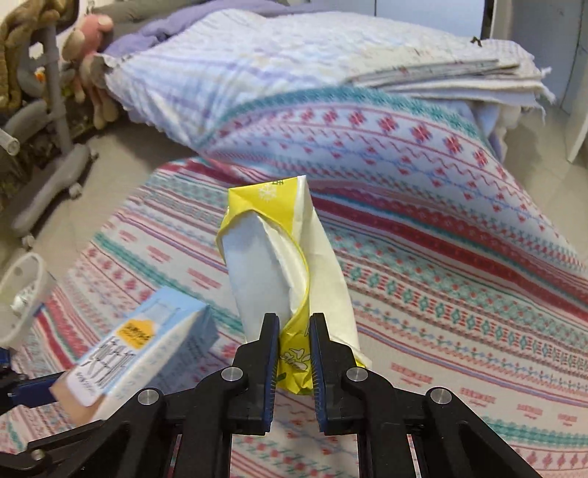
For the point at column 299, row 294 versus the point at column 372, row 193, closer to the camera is the point at column 299, row 294.
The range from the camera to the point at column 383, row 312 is 232 mm.
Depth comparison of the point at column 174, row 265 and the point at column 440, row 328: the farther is the point at column 174, row 265.
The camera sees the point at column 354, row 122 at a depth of 213 mm.
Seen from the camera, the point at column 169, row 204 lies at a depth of 330 mm.
